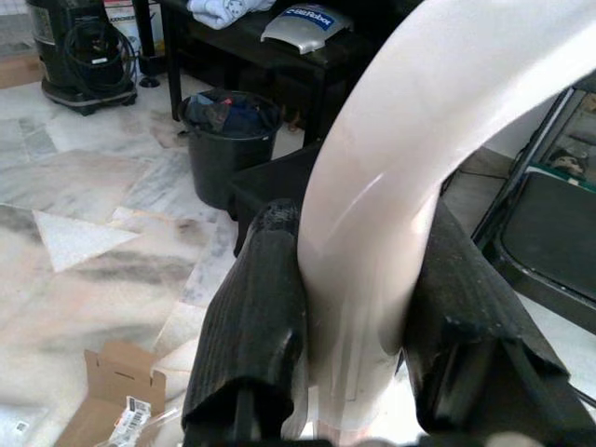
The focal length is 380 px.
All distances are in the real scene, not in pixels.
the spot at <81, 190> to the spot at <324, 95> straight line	73.0 centimeters
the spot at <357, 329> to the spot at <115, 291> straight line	90.5 centimeters
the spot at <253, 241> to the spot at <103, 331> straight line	84.7 centimeters
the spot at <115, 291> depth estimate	84.8 centimeters
